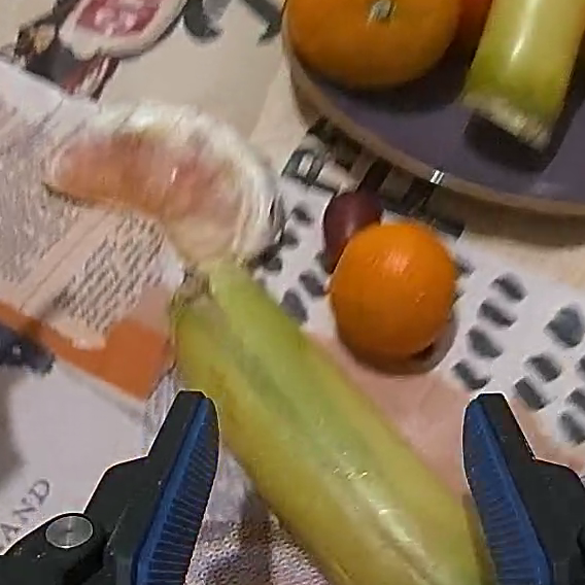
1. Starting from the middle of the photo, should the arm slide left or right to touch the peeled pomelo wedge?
Left
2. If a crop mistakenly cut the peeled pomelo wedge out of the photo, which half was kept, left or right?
Right
